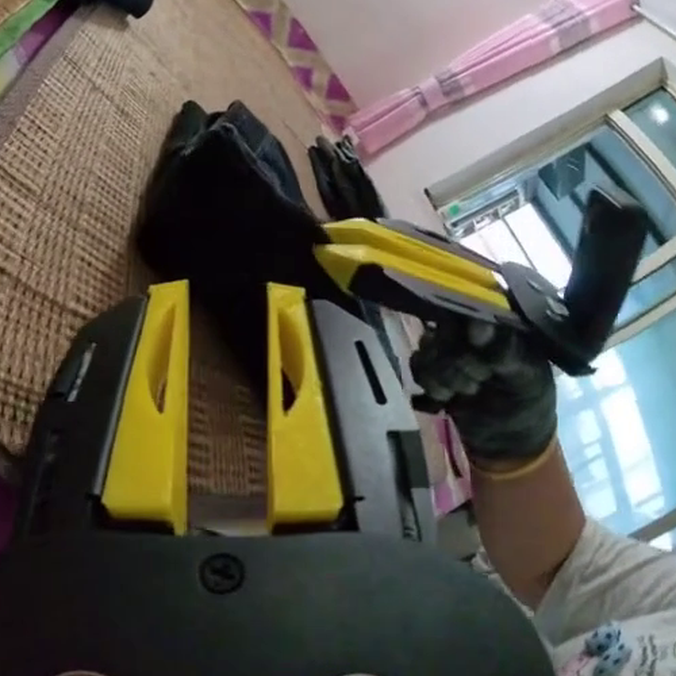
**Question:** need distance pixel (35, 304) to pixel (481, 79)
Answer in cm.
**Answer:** 300.3 cm.

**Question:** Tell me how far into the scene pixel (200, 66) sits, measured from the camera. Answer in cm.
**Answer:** 55.7 cm.

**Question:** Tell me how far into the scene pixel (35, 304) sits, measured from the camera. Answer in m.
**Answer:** 0.156 m.

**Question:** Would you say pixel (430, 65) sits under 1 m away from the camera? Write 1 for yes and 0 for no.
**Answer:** 0

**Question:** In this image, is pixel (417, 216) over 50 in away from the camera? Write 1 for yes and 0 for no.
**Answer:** 1

